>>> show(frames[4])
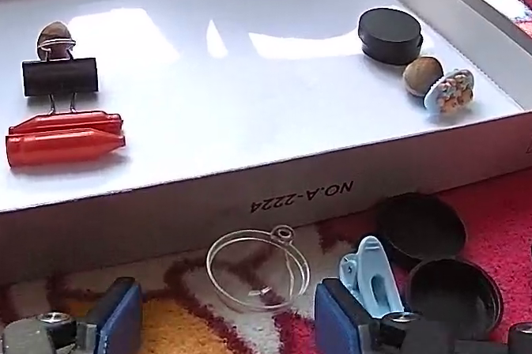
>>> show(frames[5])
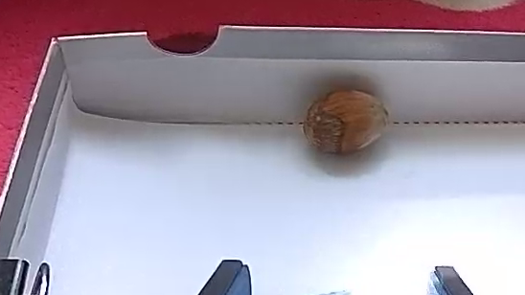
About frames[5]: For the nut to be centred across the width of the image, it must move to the left.
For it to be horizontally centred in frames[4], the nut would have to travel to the right.
